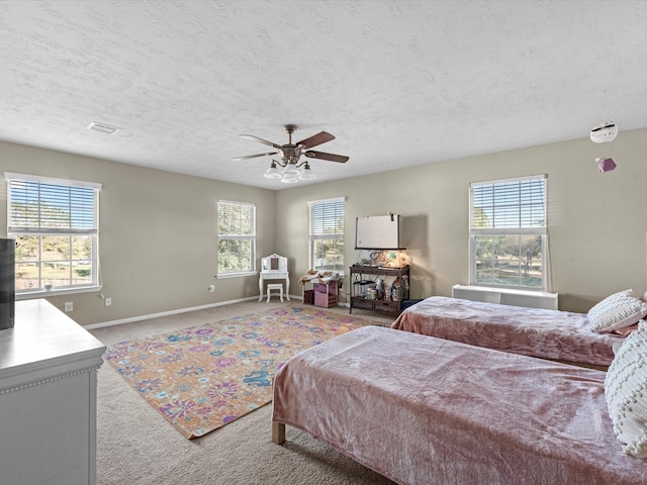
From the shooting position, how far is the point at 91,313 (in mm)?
4703

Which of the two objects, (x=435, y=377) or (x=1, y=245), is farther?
(x=435, y=377)

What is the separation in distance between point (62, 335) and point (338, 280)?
17.1 feet

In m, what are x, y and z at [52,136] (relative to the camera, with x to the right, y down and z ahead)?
(-3.29, -1.28, 3.79)

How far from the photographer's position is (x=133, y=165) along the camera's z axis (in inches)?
202

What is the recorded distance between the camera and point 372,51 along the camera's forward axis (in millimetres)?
2139

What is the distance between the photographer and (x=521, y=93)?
2742 mm

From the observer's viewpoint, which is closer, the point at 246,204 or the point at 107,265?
the point at 107,265

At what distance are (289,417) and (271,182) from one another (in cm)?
523

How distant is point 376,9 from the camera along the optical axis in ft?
5.77

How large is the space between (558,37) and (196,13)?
2.24m

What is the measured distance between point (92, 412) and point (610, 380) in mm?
2320

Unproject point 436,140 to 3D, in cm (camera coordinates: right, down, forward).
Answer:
(145, -131, 401)

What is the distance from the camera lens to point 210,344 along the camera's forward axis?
4.03 metres

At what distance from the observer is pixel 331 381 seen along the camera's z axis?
6.02 ft

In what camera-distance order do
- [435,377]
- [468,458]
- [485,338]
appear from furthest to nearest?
[485,338], [435,377], [468,458]

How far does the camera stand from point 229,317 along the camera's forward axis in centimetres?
534

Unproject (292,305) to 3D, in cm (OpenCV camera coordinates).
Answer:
(-63, 129, 636)

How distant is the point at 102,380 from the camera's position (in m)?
3.00

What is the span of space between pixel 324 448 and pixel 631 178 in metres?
4.43

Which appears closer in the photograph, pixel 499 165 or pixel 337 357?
pixel 337 357

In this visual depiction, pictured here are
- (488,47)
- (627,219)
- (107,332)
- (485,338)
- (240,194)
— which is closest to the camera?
(488,47)

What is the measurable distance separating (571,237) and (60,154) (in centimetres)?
702
